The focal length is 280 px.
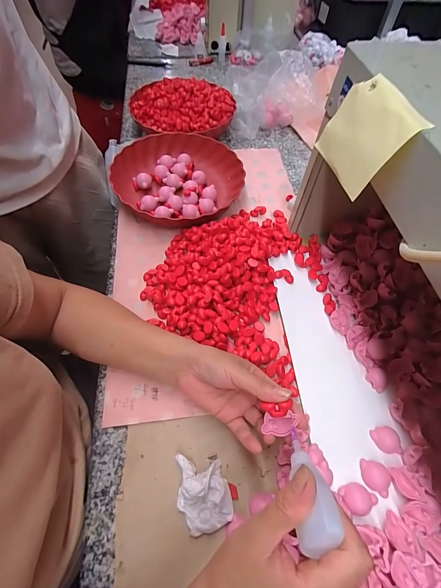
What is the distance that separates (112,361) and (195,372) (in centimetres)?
11.8

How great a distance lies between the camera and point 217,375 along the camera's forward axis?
0.298m

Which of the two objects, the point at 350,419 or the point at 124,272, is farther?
the point at 124,272

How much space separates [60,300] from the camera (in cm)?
36.1

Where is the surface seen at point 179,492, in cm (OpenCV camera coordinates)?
(-4.5, 21.7, 30.5)

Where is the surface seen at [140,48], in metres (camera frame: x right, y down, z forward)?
(-0.271, -0.834, 0.949)

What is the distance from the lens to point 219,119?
637 mm

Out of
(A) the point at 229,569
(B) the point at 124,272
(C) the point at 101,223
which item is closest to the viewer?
(A) the point at 229,569

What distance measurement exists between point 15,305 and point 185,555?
11.97 inches

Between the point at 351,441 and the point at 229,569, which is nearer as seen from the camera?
the point at 229,569

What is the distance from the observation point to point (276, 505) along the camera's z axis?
7.56 inches

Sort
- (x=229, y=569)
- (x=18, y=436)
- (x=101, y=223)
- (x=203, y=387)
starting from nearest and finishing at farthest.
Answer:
(x=229, y=569) < (x=18, y=436) < (x=203, y=387) < (x=101, y=223)

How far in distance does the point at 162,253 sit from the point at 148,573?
40.2 cm

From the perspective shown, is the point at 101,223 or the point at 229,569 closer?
the point at 229,569

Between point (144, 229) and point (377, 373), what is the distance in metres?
0.436

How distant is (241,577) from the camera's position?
0.185 metres

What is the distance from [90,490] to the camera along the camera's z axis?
31.1 cm

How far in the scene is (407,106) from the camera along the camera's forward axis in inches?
8.38

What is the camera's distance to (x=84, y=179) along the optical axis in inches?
19.61

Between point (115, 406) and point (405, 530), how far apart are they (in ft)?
1.122

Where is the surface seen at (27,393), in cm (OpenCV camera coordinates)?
(-17.2, 8.9, 24.9)

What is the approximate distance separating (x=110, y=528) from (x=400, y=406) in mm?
357

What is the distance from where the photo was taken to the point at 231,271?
1.349 feet
